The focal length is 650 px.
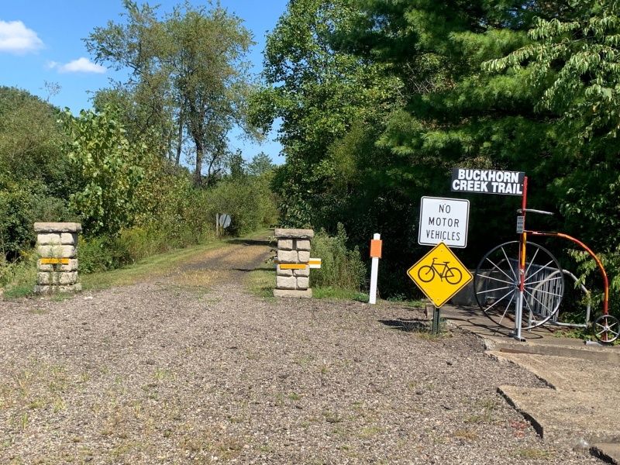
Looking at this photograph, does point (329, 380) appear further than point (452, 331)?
No

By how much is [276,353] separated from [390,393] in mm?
1869

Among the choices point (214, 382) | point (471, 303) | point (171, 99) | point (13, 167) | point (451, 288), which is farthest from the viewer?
point (171, 99)

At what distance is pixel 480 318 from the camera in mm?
10891

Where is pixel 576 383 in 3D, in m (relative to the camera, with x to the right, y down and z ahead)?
(2.82, 1.60, 6.90)

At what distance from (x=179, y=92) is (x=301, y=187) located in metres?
13.6

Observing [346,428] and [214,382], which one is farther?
[214,382]

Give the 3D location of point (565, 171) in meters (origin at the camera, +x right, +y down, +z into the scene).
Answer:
(4.48, -1.07, 11.43)

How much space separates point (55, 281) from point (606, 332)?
9415 mm

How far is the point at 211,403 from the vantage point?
18.5 ft

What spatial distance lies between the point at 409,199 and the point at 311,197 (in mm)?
7032

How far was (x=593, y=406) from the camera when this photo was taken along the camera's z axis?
5.82m

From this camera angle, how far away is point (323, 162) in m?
26.0

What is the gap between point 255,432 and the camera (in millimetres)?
4996

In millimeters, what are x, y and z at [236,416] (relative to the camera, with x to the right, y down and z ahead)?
(-600, 1508, 5332)

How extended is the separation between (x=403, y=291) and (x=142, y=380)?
10.3 m

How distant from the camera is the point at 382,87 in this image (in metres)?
27.1

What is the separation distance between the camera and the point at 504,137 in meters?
11.9

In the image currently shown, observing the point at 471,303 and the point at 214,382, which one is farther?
the point at 471,303

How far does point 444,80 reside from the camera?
752 inches

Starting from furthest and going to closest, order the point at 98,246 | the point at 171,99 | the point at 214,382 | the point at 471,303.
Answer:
1. the point at 171,99
2. the point at 98,246
3. the point at 471,303
4. the point at 214,382

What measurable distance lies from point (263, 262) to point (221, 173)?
20.5 metres

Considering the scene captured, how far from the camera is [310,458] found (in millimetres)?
4535
